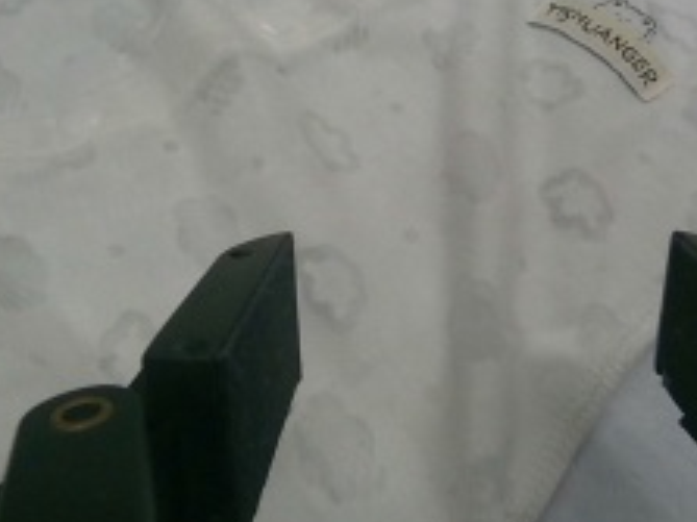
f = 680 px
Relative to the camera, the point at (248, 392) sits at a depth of 7.7 centimetres.
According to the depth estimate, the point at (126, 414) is 6.8 centimetres from the camera.
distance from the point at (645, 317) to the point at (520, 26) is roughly 8.6 centimetres
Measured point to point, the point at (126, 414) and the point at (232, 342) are 1.2 centimetres apart.
